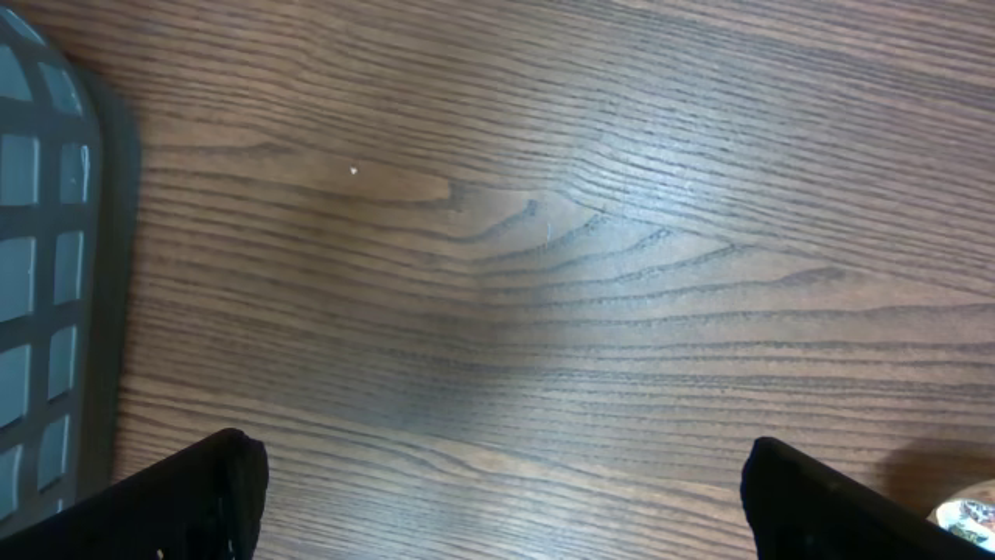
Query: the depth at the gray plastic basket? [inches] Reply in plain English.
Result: I'd estimate 6.9 inches.
